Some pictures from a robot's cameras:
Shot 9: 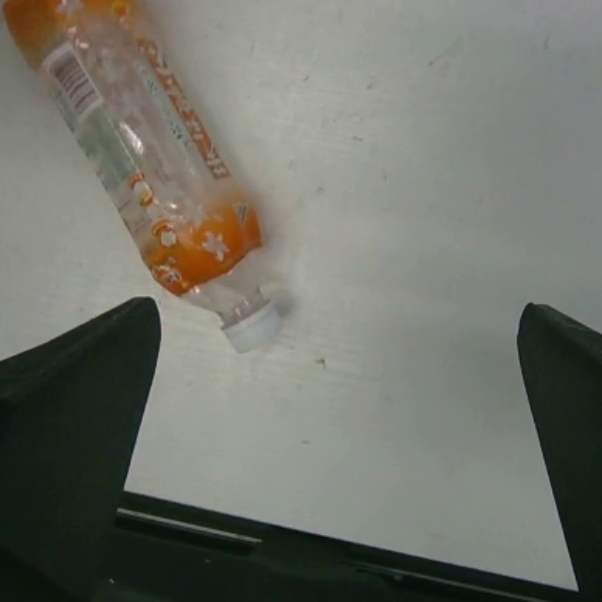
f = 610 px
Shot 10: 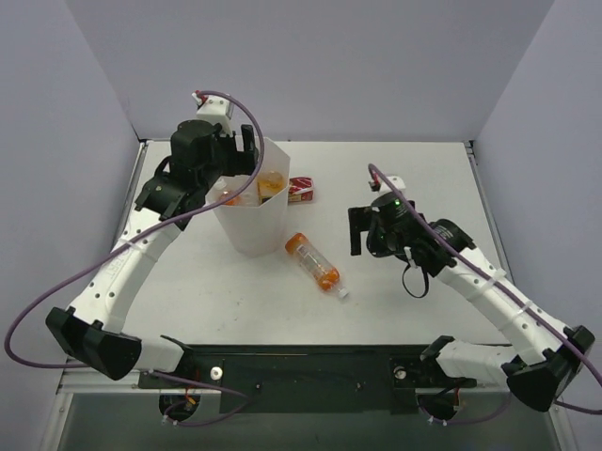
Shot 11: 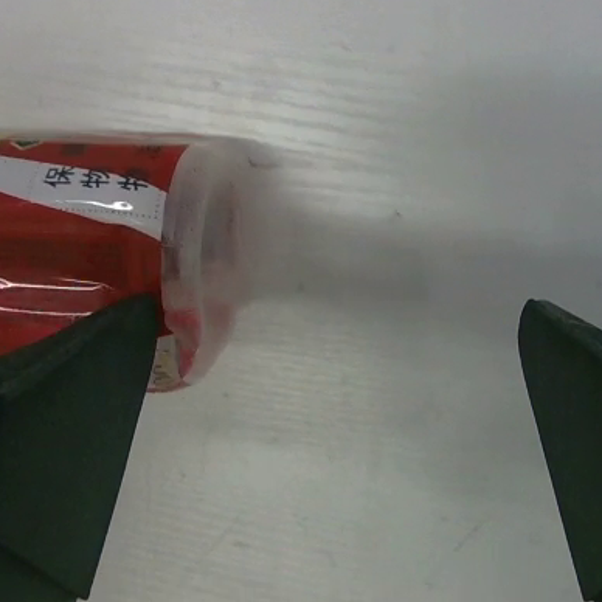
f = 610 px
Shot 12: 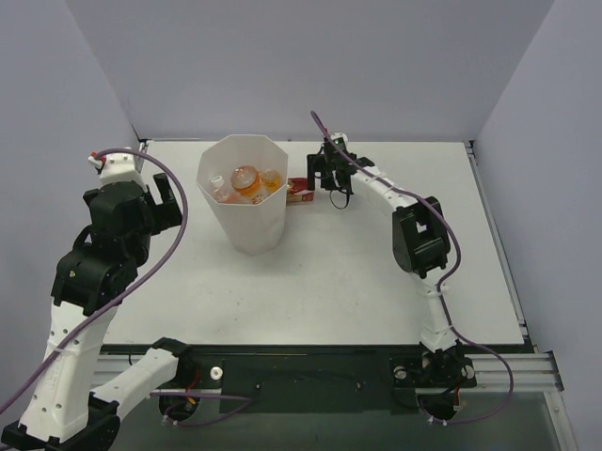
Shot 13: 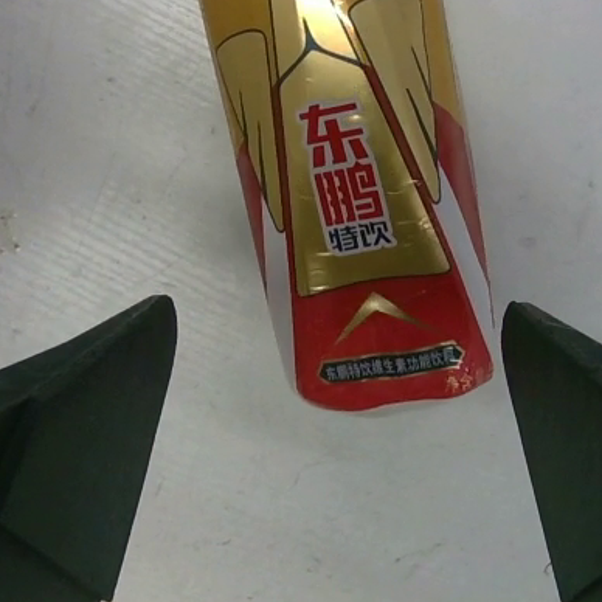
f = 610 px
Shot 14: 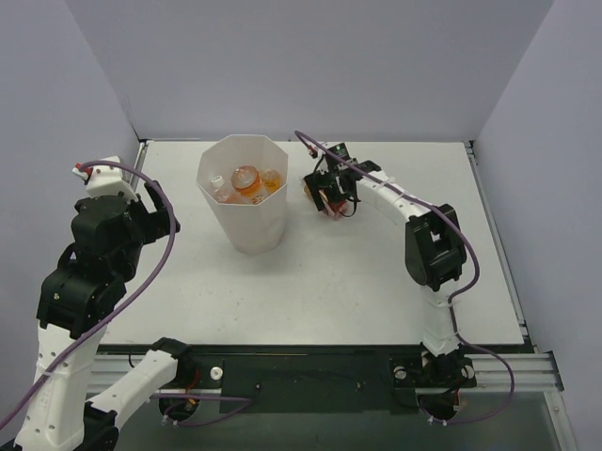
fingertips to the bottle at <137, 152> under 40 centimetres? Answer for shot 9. Yes.
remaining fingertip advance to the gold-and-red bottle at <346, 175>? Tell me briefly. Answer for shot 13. Something like 2.0 centimetres.
